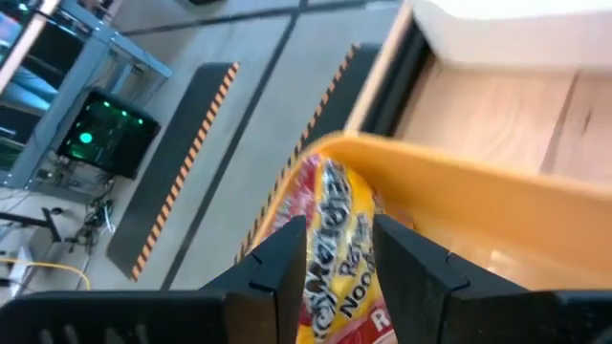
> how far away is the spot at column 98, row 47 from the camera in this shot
213.1 centimeters
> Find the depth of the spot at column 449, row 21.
19.6 centimeters
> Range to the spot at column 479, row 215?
16.9 centimeters
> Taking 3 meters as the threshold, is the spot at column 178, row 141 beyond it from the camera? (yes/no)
no
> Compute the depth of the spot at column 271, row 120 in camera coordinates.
164.3 centimeters
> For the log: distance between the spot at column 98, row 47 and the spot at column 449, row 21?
260.3 centimeters
